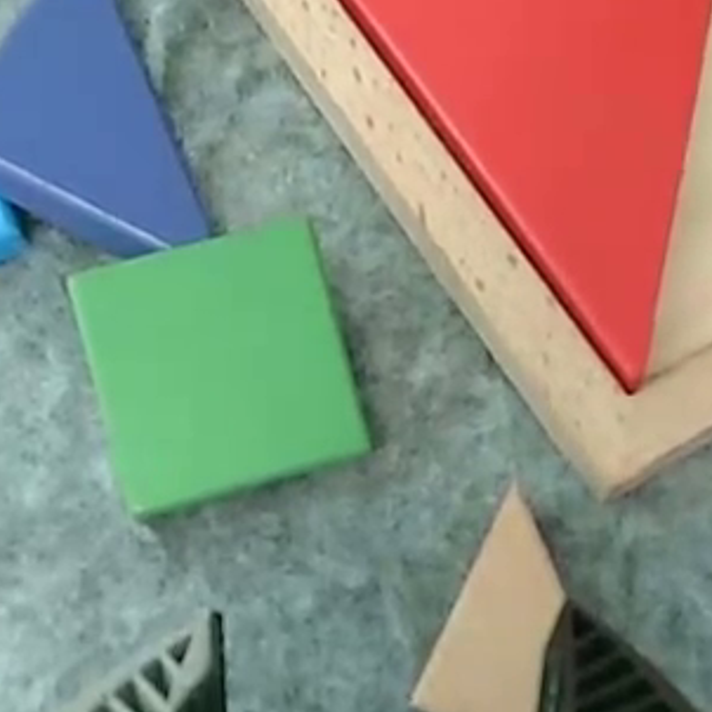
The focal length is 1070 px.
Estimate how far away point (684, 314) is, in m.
0.144
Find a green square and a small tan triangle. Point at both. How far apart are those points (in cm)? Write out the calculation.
Green square: pixel (218, 366), depth ~ 13.1 cm
Small tan triangle: pixel (496, 637), depth ~ 13.0 cm
Difference in the image plane ~ 4.7 cm
Depth difference = 13.1 - 13.0 = 0.1 cm
Straight-line distance = sqrt(difference in the image plane**2 + depth difference**2) = sqrt(4.7**2 + 0.1**2) = 4.7 cm
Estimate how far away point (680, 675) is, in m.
0.138
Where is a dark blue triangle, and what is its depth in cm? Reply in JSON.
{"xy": [76, 121], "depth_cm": 14.5}
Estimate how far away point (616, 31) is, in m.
0.146
